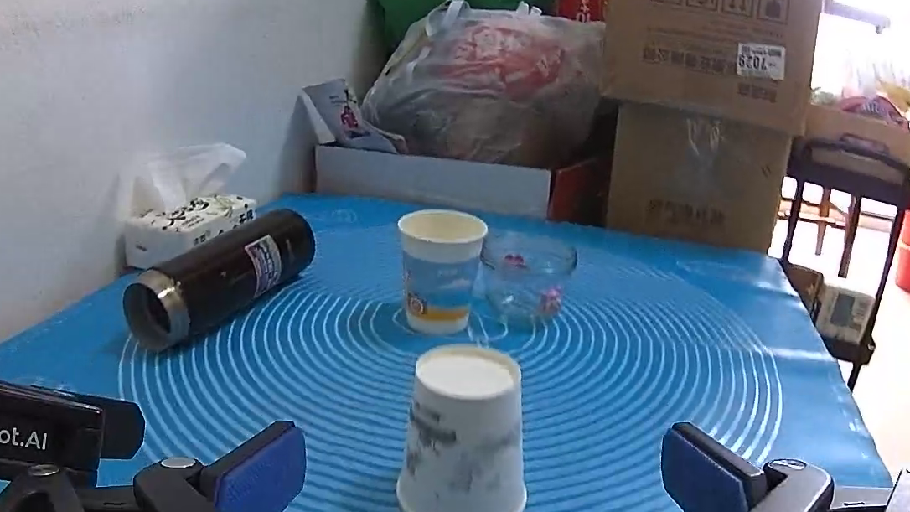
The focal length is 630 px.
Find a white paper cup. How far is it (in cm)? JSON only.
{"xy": [463, 444], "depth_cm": 28.4}
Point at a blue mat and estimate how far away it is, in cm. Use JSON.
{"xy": [706, 369], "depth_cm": 47.9}
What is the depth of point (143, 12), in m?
0.528
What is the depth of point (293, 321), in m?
0.503
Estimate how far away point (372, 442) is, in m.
0.364
